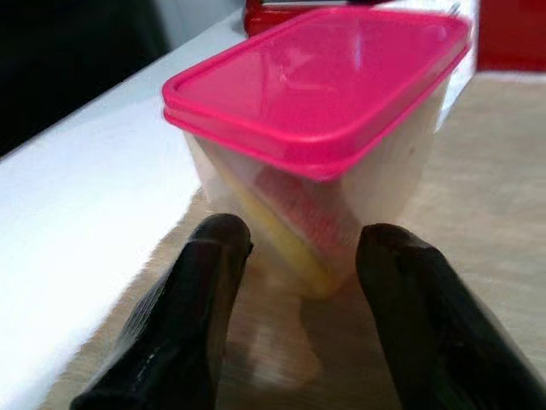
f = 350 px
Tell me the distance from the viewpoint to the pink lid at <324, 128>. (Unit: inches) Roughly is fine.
3 inches
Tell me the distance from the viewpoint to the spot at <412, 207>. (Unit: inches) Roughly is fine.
6 inches
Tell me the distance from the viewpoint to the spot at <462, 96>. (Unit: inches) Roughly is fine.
8 inches
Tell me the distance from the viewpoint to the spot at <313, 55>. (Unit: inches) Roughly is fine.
5 inches
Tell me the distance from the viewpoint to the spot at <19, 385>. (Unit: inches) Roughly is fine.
4 inches
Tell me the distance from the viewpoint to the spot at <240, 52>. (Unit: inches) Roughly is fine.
5 inches
